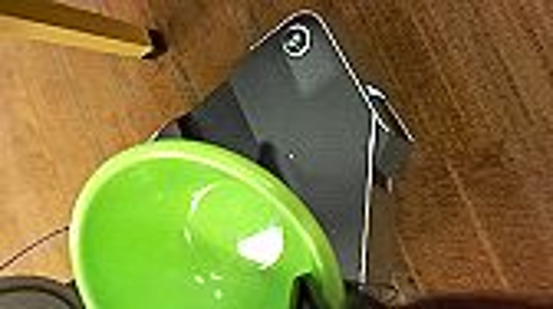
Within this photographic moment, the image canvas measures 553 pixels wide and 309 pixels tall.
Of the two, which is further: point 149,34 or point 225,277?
point 149,34

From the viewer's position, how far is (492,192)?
2.200ft

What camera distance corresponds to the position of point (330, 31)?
1.729 ft

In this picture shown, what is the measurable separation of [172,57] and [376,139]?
2.797ft

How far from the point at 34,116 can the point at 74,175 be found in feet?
1.373

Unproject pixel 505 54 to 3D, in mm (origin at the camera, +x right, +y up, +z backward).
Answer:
(488, 214, -632)

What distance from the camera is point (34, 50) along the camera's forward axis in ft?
4.865

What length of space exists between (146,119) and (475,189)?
1109 mm

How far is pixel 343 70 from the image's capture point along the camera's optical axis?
1.688 ft

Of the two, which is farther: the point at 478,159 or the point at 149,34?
the point at 149,34

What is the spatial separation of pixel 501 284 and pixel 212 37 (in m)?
1.043

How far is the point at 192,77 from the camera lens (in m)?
1.038

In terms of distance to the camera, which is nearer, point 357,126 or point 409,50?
point 357,126

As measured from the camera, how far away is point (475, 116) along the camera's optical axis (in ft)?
2.191

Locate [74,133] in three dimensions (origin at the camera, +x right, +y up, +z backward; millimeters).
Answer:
(-968, 103, -1427)

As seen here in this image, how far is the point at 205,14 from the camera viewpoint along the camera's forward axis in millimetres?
977

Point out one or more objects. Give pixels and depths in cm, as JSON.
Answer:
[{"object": "yellow-green bowl", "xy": [199, 241], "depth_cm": 17.1}]

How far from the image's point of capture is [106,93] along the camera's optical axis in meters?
1.269
